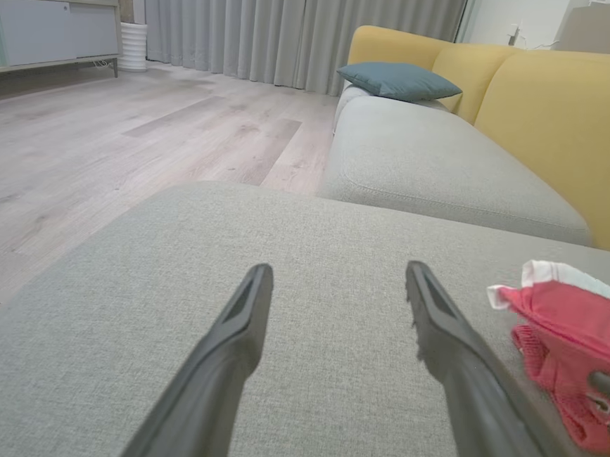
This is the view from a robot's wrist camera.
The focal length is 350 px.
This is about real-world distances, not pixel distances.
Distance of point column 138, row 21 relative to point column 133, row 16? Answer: I get 0.49 m.
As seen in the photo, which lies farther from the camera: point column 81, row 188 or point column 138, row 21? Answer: Point column 138, row 21, I'd say.
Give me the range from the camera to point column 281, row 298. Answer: The camera is 0.29 m from point column 281, row 298.
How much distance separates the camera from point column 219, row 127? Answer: 1.98 m or so.
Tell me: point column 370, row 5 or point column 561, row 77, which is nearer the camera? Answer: That's point column 561, row 77.
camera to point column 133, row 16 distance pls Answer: Around 2.94 m.
